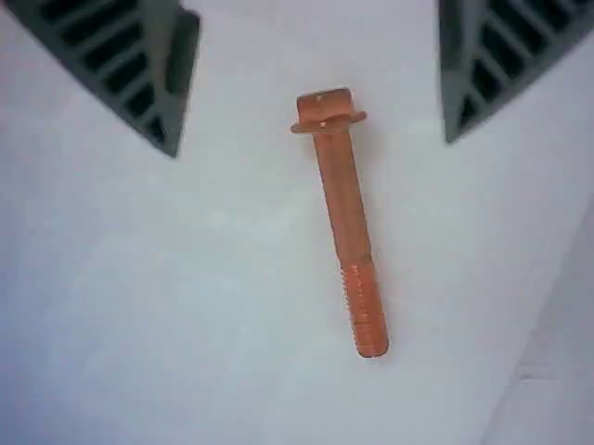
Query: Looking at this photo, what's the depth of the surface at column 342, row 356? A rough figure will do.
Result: 0.24 m
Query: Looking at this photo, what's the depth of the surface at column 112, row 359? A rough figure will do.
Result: 0.23 m
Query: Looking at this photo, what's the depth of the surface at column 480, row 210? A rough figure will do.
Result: 0.26 m
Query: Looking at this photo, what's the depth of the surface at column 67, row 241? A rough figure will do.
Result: 0.23 m
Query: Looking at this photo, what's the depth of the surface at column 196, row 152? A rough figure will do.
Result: 0.25 m
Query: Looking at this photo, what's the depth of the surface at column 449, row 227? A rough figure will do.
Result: 0.25 m
